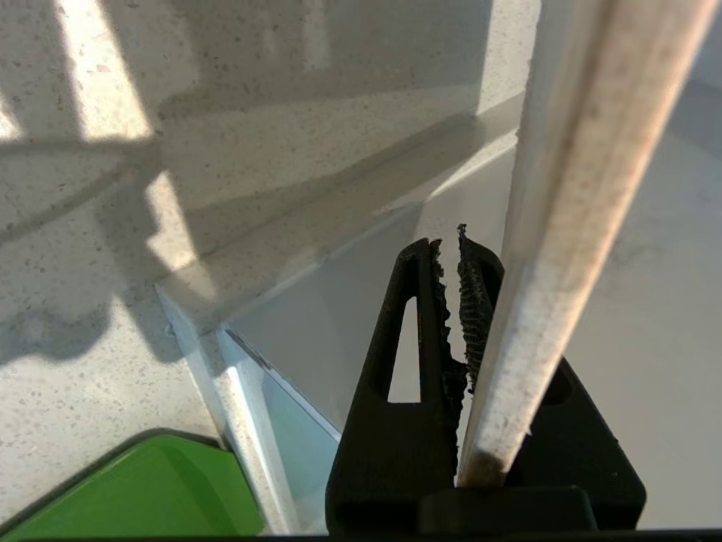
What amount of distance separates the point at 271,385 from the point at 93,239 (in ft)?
0.406

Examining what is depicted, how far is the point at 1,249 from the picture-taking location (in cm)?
23.8

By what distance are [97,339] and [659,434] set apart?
32.0 centimetres

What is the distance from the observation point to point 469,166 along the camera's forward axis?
1.329ft

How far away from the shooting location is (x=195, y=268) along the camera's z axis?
1.031 feet

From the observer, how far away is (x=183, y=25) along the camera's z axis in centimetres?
23.7

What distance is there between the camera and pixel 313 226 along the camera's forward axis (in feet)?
1.120

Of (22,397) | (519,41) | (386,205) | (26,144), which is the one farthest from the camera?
(519,41)

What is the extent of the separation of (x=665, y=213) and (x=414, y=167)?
20.5 centimetres

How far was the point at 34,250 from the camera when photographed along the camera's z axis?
0.248 m

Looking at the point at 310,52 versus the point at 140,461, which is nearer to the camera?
the point at 310,52

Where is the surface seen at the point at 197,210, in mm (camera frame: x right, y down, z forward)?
(-98, -36, 299)

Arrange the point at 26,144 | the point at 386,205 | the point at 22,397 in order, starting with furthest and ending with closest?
1. the point at 386,205
2. the point at 22,397
3. the point at 26,144

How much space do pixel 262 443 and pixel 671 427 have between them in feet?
0.978

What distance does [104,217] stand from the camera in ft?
0.861

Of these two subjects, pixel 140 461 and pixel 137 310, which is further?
pixel 140 461

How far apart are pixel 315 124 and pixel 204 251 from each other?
111mm

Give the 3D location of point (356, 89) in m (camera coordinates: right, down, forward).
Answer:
(-0.003, -0.125, 0.334)

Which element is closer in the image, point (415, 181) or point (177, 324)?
point (177, 324)

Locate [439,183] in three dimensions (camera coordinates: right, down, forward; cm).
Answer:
(6.3, -7.1, 38.6)

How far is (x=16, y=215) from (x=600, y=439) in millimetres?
258

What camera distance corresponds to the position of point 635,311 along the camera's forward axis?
29.2 centimetres

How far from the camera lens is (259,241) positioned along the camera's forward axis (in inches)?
13.05
